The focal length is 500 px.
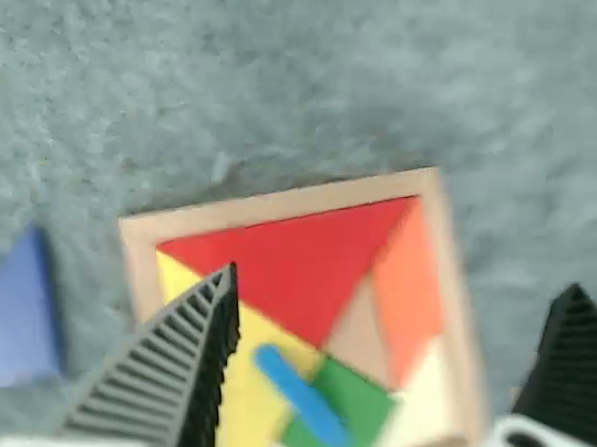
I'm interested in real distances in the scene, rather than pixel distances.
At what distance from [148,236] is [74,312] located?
34mm

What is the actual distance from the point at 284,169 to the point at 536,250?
0.379ft

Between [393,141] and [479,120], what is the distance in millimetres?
41

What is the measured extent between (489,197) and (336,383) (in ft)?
0.326

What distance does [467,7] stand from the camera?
21.1 cm

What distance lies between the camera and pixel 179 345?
3.82 inches

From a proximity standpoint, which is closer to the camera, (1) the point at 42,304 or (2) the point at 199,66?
(1) the point at 42,304

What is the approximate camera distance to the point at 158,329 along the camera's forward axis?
10.0 centimetres

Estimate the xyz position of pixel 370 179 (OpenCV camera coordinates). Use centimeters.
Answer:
(2.7, -1.7, 18.9)

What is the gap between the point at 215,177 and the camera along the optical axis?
0.587 ft

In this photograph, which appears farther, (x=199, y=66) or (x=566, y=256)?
(x=566, y=256)

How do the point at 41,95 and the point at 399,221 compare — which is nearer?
the point at 41,95

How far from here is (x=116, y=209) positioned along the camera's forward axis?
0.169m

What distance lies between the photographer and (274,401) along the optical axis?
0.174m

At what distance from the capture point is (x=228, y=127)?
0.181 meters

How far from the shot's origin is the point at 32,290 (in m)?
0.155

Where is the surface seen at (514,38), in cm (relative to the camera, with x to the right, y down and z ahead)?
(9.4, -8.1, 21.8)
